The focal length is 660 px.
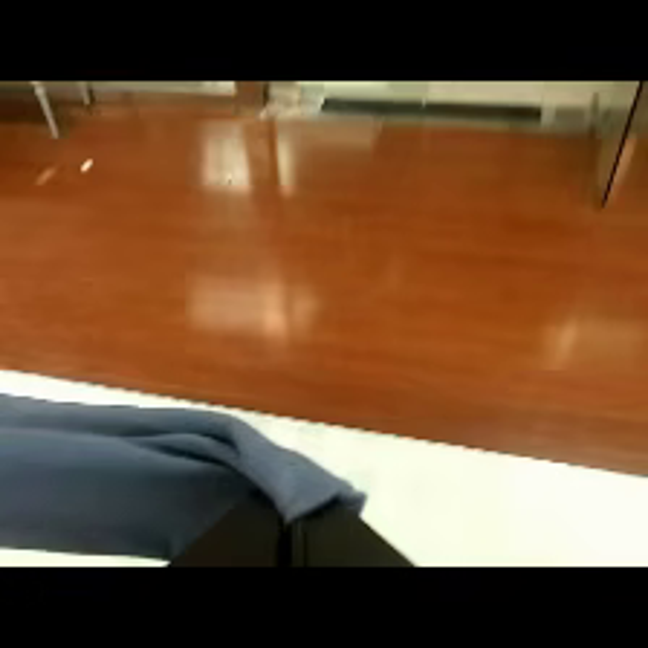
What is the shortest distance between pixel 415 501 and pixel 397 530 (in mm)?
43

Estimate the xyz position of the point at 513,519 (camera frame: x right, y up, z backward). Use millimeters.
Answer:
(264, -181, -755)

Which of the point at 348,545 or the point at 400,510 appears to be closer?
the point at 348,545

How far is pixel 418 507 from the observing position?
777 mm

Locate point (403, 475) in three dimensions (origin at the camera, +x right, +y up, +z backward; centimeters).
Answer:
(14.8, -14.1, -80.5)

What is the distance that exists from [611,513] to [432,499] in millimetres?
196

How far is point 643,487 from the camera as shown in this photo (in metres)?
0.76

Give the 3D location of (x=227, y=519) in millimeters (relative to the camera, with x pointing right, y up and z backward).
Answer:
(-13, -37, -156)

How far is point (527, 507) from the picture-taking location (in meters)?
0.76

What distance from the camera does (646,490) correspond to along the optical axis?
0.76m

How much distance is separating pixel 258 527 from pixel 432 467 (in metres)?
0.69

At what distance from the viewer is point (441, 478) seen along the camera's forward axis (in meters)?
0.80

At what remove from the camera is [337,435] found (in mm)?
851

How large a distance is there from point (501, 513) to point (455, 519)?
5.3 cm

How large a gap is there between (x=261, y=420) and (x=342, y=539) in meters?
0.74

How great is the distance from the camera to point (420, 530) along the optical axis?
0.76 metres

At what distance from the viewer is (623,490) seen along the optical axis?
0.76 m

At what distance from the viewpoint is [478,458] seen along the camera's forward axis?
810 millimetres

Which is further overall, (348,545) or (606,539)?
(606,539)

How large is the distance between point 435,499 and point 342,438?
0.14m
